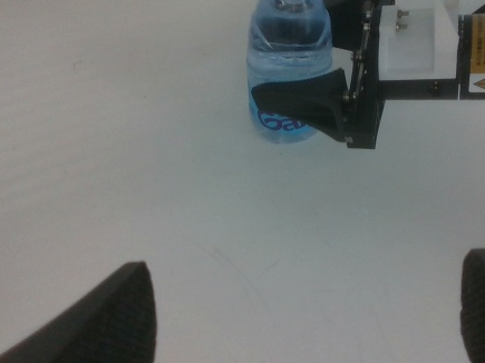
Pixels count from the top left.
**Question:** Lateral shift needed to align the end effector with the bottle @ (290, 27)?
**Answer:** Compared with the fingertips, the bottle @ (290, 27) sits off to the side by 0.3 inches left.

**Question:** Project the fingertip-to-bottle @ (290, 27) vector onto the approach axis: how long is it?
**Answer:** Along the gripper's pointing direction, the bottle @ (290, 27) lies ahead of the fingertips by 9.5 inches.

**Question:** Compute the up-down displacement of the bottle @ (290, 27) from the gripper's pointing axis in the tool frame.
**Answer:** In the gripper's frame, the bottle @ (290, 27) sits relative to its pointing line, up or down, at 1.4 inches up.

